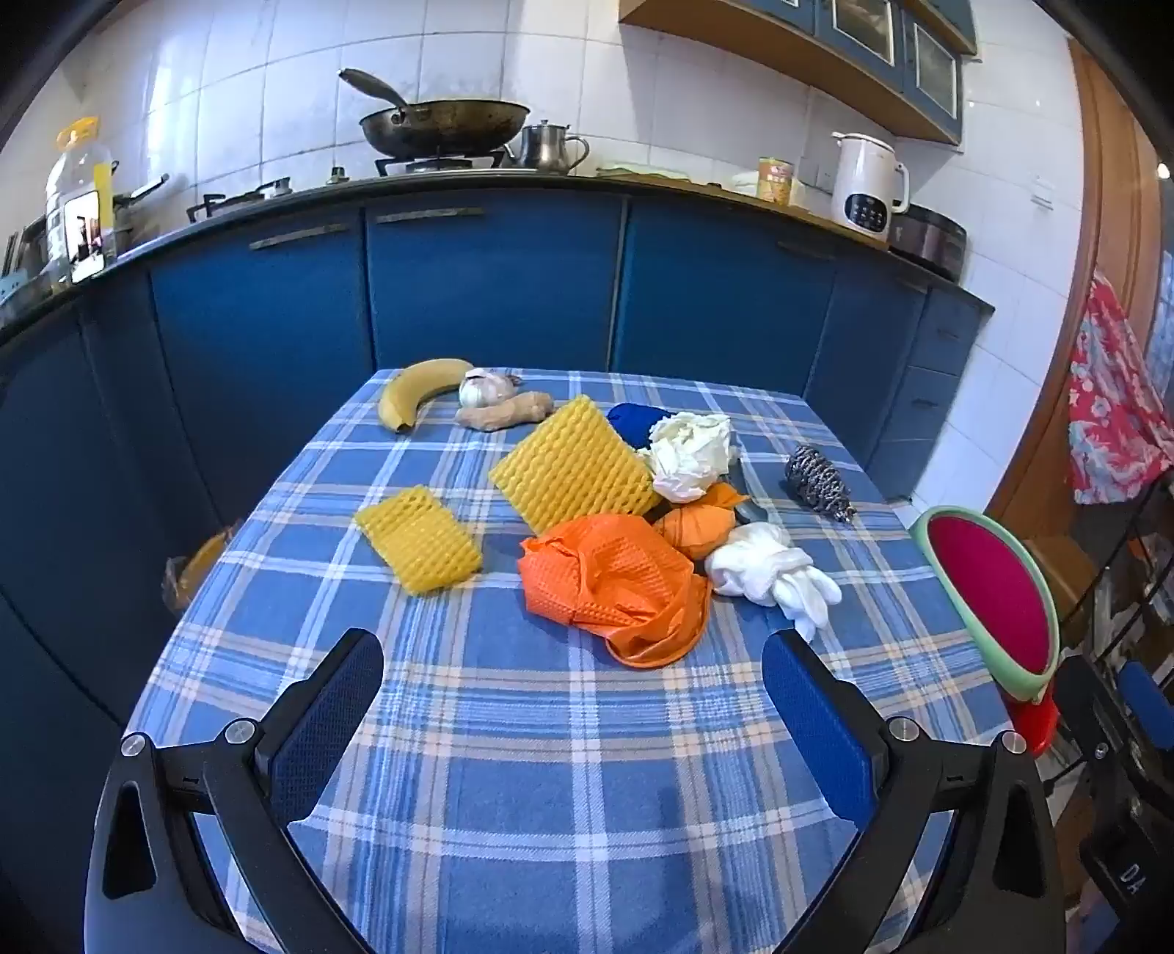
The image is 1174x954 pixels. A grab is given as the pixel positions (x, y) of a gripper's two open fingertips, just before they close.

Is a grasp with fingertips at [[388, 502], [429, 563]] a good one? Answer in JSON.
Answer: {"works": false, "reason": "finger_hits_object"}

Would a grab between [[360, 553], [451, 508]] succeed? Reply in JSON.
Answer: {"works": true}

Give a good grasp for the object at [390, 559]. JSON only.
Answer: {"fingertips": [[369, 571], [461, 517]]}

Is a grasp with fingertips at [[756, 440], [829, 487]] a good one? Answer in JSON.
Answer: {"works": false, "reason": "slips"}

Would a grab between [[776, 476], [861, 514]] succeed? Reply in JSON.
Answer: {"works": true}

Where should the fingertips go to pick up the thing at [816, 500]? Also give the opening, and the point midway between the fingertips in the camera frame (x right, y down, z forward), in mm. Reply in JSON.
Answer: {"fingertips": [[776, 469], [858, 521]], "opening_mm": 87, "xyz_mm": [203, -6, 345]}

